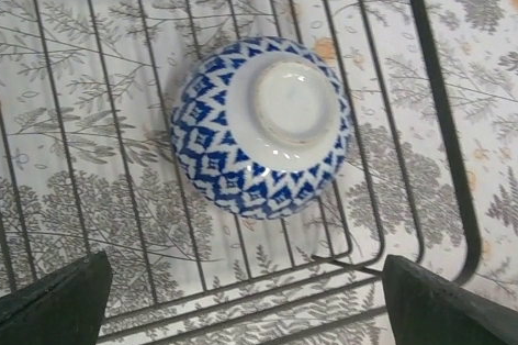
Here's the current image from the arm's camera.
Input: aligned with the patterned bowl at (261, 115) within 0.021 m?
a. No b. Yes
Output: a. No
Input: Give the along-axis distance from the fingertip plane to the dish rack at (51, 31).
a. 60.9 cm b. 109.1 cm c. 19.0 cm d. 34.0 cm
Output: c. 19.0 cm
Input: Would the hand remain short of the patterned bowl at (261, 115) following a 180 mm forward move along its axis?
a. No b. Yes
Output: a. No
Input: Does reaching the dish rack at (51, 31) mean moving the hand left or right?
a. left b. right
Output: a. left
